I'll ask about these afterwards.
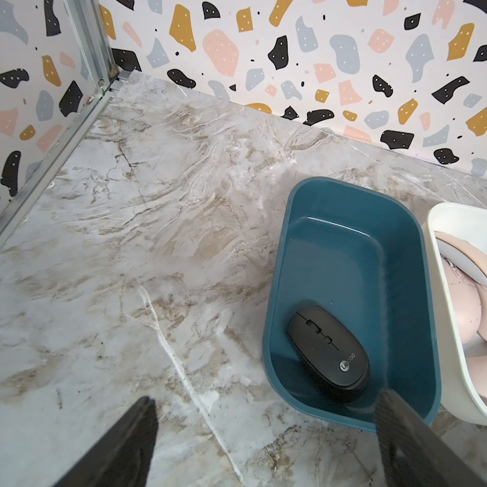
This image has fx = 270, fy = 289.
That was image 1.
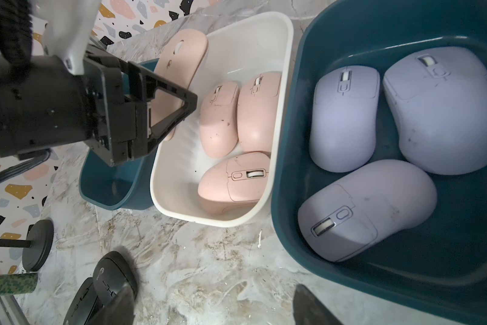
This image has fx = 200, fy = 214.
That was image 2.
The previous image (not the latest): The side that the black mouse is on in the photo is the right.
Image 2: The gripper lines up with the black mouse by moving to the left.
